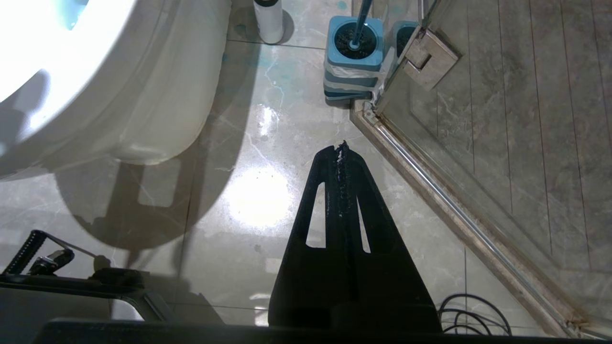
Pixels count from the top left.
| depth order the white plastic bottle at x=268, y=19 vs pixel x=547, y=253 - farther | The white plastic bottle at x=268, y=19 |
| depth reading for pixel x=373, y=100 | 24.0 inches |
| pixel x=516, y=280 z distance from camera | 21.7 inches |
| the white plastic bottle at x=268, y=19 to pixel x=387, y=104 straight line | 12.5 inches |
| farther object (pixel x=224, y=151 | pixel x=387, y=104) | Pixel x=224, y=151 |
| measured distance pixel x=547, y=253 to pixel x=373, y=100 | 15.6 inches |
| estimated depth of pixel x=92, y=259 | 23.6 inches |
